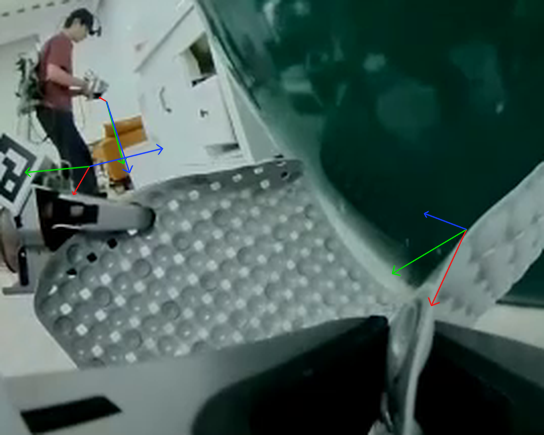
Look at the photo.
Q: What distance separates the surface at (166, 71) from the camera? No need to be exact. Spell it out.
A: One hundred thirty-two centimetres.
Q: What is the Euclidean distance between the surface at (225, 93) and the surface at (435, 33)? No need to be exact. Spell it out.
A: Eighty-three centimetres.
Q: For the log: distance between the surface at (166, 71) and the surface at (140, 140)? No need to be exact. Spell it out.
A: Two hundred two centimetres.
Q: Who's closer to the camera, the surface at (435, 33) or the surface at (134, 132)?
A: The surface at (435, 33).
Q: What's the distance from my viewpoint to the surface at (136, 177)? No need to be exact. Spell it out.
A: Two hundred seventy-five centimetres.
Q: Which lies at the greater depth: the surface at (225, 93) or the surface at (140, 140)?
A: The surface at (140, 140).
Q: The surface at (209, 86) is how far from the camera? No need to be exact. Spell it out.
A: One hundred four centimetres.
